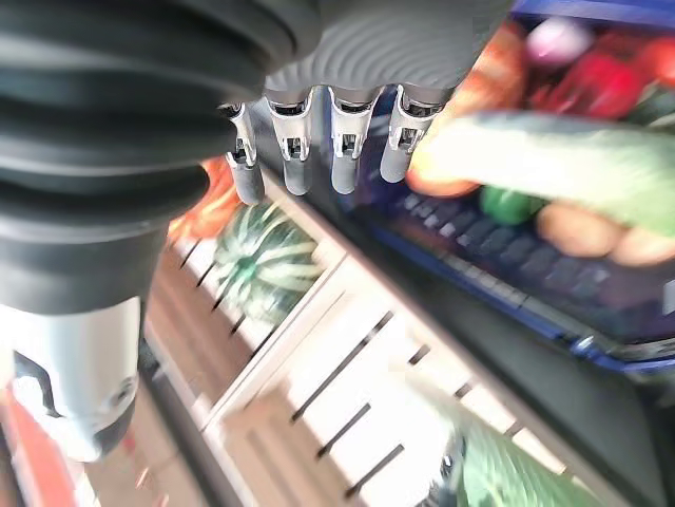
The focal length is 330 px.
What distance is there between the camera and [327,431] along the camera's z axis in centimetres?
68.6

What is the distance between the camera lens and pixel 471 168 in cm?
43.6

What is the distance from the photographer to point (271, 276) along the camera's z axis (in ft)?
1.939

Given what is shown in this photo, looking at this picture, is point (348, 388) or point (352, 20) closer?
point (352, 20)

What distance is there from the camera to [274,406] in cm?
69.5

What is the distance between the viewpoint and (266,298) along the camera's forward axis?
599mm

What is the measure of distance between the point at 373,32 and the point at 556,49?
0.530 m

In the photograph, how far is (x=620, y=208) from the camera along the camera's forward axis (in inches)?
16.36

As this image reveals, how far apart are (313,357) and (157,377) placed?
12.35 inches

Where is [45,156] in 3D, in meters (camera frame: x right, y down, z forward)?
(-0.038, -0.016, 0.047)

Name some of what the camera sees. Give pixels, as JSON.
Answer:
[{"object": "squash", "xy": [265, 259]}]

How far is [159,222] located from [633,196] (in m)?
0.527

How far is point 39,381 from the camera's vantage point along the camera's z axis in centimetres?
6.9

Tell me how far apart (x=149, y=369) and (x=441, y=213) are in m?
0.637

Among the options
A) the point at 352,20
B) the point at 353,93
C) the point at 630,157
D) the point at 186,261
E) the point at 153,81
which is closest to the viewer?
the point at 153,81

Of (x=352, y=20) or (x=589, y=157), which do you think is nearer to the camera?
(x=352, y=20)

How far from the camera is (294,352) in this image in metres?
0.657

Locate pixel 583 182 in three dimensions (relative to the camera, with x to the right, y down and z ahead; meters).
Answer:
(0.314, -0.103, 0.402)
